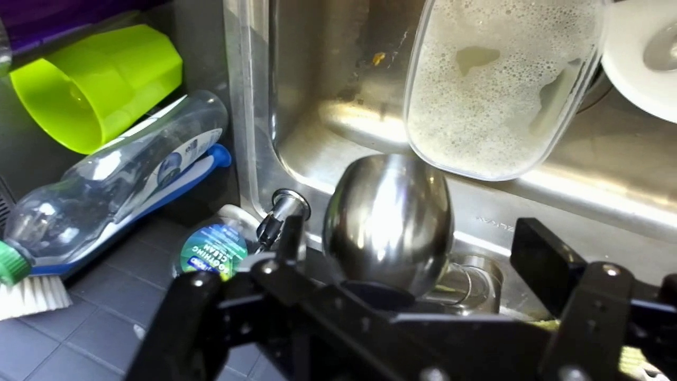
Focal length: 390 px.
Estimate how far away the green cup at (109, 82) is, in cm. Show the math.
Actual size ≈ 13.7 cm
Opposite edges: (34, 121), (175, 50)
Size in the image = √((175 − 34)² + (121 − 50)²) = 158 px
Depth = focal length × actual size ÷ size in the image = 390 × 13.7 ÷ 158 = 33.8 cm
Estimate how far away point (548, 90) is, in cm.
34.3
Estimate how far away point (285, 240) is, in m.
0.133
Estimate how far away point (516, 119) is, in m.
0.368
